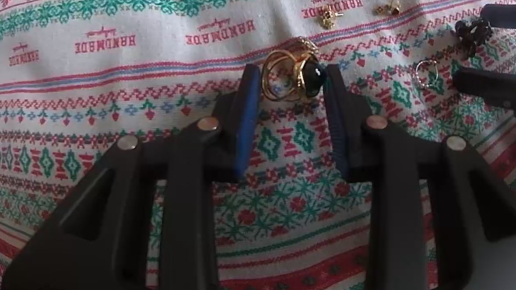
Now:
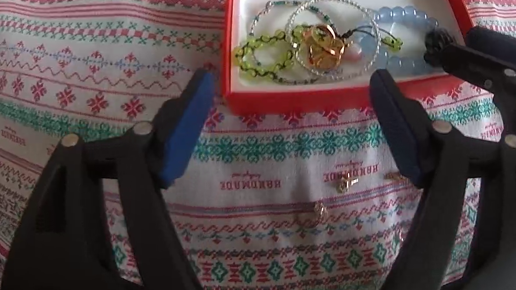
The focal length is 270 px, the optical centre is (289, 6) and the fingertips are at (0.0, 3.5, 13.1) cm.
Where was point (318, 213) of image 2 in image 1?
[307, 47]
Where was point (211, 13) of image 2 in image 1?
out of view
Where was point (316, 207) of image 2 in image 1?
[303, 41]
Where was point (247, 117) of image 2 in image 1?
out of view
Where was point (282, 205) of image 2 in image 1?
[260, 51]
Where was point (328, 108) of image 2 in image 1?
out of view
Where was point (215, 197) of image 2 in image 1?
[180, 51]
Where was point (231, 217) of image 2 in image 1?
[201, 72]
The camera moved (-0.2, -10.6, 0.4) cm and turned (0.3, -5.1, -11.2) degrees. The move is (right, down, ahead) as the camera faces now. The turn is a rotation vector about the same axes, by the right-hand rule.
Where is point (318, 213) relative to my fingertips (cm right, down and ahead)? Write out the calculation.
Match in image 1: (307, 47)
Lens distortion: too large to triangulate
Depth ≈ 13.4 cm
Right of the camera ≈ 1.8 cm
Down from the camera ≈ 13.2 cm
Offset = (right, down, depth) − fingertips = (1.8, 13.2, 13.4) − (0.0, 3.5, 13.1) = (1.8, 9.7, 0.3) cm
Between the fingers? no
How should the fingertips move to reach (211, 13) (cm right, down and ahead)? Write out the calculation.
Match in image 1: out of view, so can't triangulate
Depth ≈ 21.1 cm
Right of the camera ≈ -6.3 cm
Down from the camera ≈ 0.6 cm
Offset = (right, down, depth) − fingertips = (-6.3, 0.6, 21.1) − (0.0, 3.5, 13.1) = (-6.3, -2.9, 8.0) cm
Between the fingers? no
